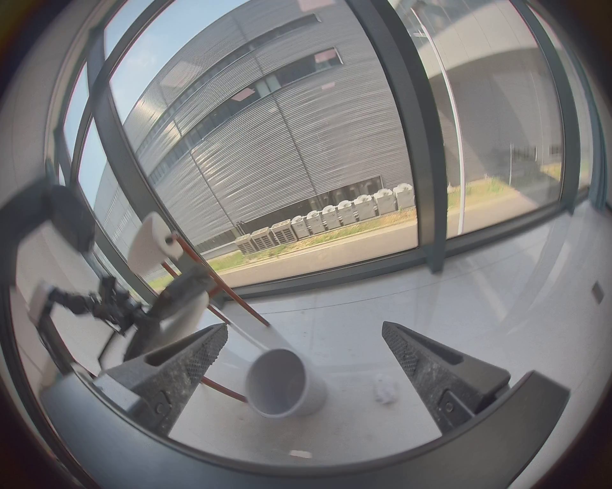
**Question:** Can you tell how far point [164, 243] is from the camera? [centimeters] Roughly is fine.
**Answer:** 45

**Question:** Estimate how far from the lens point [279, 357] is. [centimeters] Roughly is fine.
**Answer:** 52

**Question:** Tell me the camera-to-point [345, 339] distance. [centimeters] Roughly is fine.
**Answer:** 66

